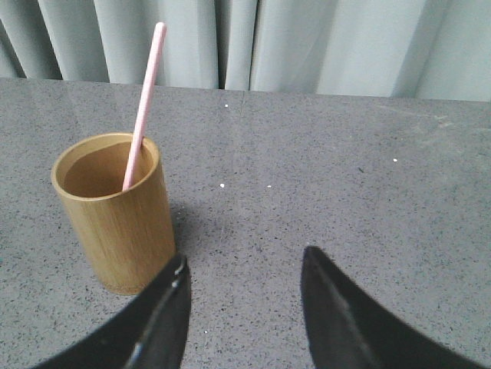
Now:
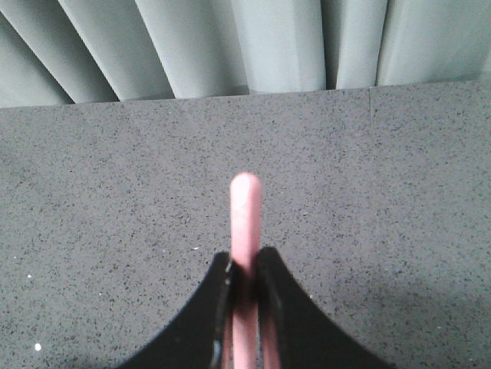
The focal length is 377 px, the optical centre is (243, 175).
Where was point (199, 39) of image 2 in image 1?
[134, 39]
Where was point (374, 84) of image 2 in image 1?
[248, 89]
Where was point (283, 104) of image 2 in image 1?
[188, 91]
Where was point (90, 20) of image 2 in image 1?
[55, 11]
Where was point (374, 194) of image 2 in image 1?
[236, 139]
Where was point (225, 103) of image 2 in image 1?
hidden
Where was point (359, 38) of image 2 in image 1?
[238, 53]
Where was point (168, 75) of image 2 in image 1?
[107, 62]
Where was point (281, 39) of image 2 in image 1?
[190, 46]
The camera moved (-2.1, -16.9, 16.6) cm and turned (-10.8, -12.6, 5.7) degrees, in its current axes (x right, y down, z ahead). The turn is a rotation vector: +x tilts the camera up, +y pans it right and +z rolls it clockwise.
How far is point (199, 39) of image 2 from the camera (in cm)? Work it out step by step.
Same point in image 1: (134, 39)
Lens distortion: small
Corrected for the turn = (134, 39) rotated by (10.8, 12.6, -5.7) degrees = (197, -32)
Disparity in y = -32 - 39 = -71 px
Pixels from centre = -32 - 175 = -207 px
Depth = (focal length × move down - pixels from centre × move ahead) / disparity = (377 × (-16.9) - (-207) × 16.6) / (-71) = (-6371.3 - (-3436.2)) / (-71) = -2935.1 / (-71) = 41.3 cm
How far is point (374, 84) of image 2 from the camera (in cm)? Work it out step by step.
Same point in image 1: (248, 89)
Lens distortion: small
Corrected for the turn = (248, 89) rotated by (10.8, 12.6, -5.7) degrees = (322, 2)
Disparity in y = 2 - 84 = -82 px
Pixels from centre = 2 - 175 = -173 px
Depth = (focal length × move down - pixels from centre × move ahead) / disparity = (377 × (-16.9) - (-173) × 16.6) / (-82) = (-6371.3 - (-2871.8)) / (-82) = -3499.5 / (-82) = 42.7 cm
